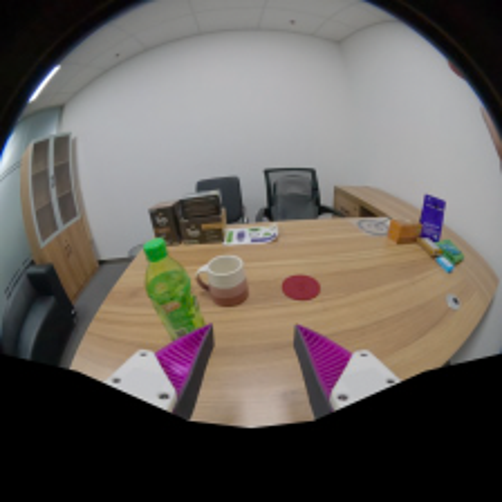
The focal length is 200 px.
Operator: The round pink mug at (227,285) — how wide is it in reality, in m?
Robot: 0.083 m
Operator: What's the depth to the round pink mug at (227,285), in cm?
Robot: 37.2 cm
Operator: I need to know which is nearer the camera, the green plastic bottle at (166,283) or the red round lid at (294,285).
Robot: The green plastic bottle
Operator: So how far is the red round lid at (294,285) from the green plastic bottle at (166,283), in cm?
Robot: 29.5 cm
